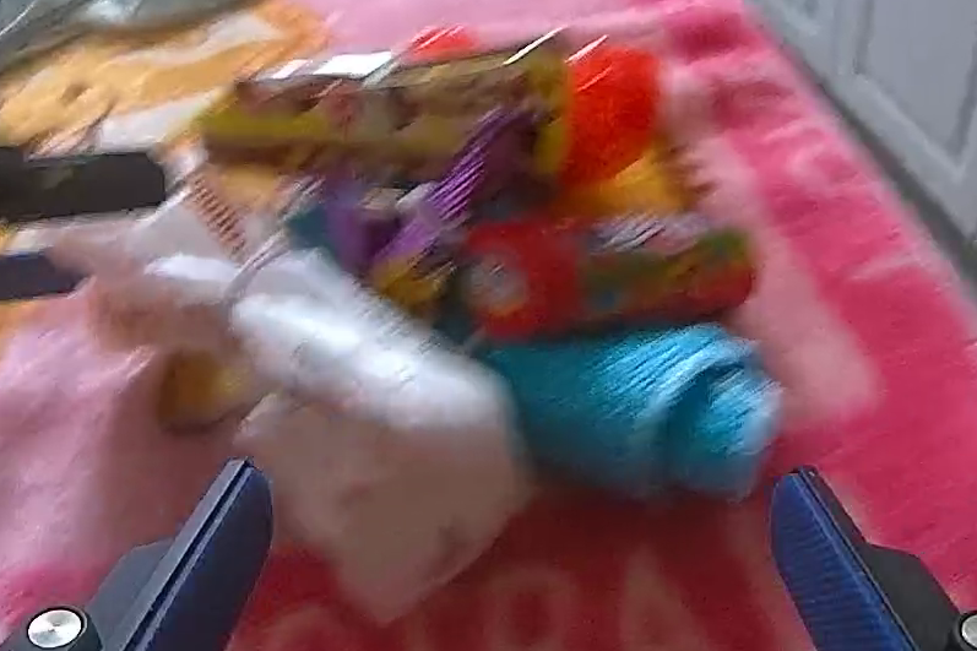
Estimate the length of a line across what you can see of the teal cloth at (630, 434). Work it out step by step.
Real size ≈ 3.9 cm
Endpoints: (630, 334), (630, 494)
Apparent size = 494 − 334 = 160 px
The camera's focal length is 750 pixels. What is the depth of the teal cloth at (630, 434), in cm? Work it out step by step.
Depth = focal length × real size ÷ apparent size = 750 × 3.9 ÷ 160 = 18.3 cm
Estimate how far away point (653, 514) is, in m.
0.191
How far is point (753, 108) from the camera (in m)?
0.313
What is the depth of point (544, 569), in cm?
18.4
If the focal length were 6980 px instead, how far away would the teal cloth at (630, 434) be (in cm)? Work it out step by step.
Depth = focal length × real size ÷ apparent size = 6980 × 3.9 ÷ 160 = 170.1 cm
